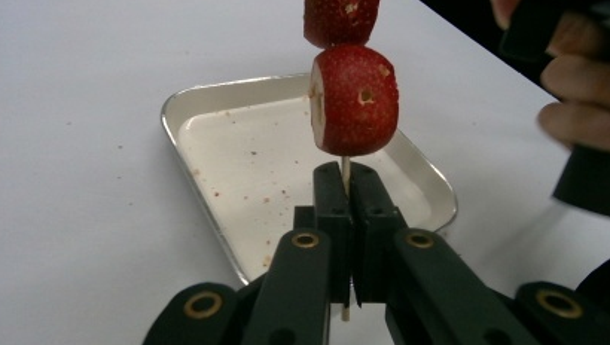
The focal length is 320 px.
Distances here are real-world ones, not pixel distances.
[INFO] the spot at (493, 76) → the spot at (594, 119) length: 302 millimetres.
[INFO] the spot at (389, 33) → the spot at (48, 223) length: 393 millimetres.
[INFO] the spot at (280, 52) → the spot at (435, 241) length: 264 millimetres.
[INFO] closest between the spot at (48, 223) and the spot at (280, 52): The spot at (48, 223).
